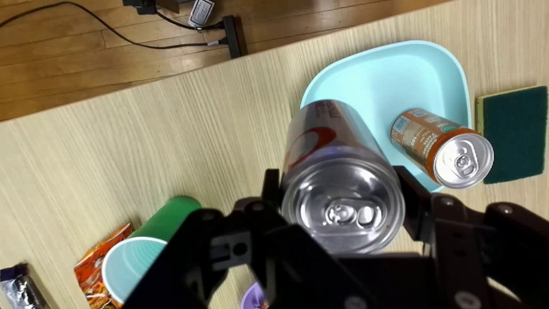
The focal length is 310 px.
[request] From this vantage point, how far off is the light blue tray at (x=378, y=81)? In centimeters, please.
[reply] 36 centimeters
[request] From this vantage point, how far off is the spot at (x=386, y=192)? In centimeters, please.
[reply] 14 centimeters
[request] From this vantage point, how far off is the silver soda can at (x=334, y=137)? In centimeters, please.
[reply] 15 centimeters
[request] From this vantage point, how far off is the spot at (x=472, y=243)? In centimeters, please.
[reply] 9 centimeters
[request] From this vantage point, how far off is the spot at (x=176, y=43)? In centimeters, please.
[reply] 104 centimeters
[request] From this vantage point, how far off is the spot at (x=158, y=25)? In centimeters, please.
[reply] 103 centimeters
